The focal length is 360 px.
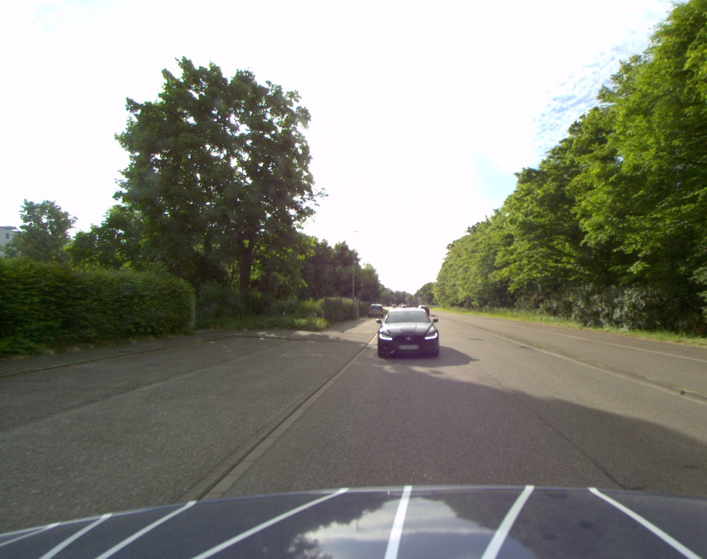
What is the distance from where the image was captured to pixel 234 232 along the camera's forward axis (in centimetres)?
1839

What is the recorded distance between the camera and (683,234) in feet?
34.8

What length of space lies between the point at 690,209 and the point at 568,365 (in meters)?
6.29

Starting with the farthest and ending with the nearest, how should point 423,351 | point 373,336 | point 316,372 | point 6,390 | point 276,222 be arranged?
point 276,222 > point 373,336 > point 423,351 > point 316,372 > point 6,390

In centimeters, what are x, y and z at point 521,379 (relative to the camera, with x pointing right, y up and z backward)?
(426, -251, -838)

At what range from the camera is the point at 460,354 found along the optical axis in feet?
42.7

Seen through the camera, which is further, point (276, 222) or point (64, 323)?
point (276, 222)

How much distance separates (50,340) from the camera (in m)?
10.1

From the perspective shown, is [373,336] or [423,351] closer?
[423,351]

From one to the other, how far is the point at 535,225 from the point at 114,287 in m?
20.0

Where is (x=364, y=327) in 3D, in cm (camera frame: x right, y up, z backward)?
(93, -330, -2455)

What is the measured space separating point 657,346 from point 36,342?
1946 centimetres

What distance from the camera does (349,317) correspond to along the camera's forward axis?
31.5 meters

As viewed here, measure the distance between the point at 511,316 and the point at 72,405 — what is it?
3331 centimetres

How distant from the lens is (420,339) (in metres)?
11.1

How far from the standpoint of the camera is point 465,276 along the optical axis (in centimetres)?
5641

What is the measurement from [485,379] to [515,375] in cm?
121

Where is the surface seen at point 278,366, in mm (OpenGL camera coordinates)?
(-1905, -2350, -9958)

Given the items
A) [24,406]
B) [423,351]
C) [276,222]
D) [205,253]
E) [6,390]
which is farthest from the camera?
[205,253]

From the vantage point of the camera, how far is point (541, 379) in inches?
332

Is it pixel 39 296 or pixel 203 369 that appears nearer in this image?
pixel 203 369

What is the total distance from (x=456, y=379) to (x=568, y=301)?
765 inches

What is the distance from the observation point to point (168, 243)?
18.4 metres
